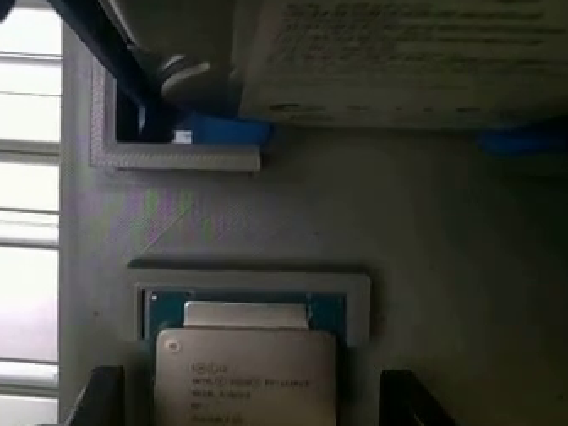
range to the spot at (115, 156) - 12.3 cm
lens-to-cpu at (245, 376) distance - 15.3 cm
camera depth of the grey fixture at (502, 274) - 17.2 cm
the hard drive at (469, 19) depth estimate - 6.0 cm
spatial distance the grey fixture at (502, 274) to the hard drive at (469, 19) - 12.2 cm
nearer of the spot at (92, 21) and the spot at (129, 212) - the spot at (92, 21)
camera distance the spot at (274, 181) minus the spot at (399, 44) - 9.5 cm
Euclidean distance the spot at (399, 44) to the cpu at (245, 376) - 10.2 cm
